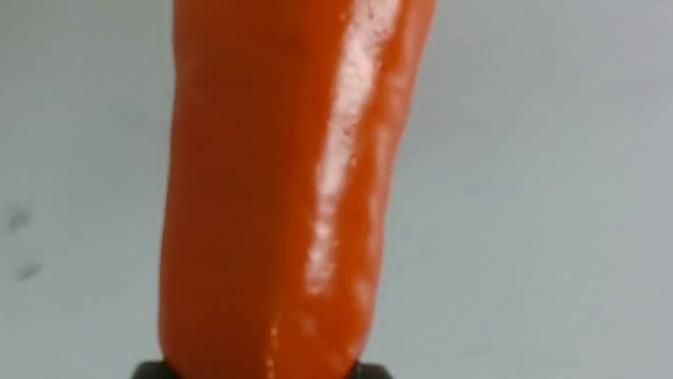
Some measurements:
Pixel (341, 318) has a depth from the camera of 9.9 cm.
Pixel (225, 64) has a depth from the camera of 9.3 cm.
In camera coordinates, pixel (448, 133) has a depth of 19.9 cm.
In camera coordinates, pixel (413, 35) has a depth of 9.8 cm.
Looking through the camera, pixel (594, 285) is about 19.7 cm away.
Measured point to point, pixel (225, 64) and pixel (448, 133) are 11.2 cm apart.
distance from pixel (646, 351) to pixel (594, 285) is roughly 1.8 cm
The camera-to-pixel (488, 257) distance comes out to 19.5 cm.
